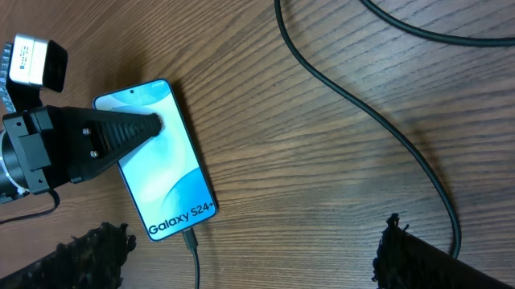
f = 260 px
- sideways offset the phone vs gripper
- Left: 9.7 cm
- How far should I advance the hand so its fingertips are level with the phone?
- 16.4 cm
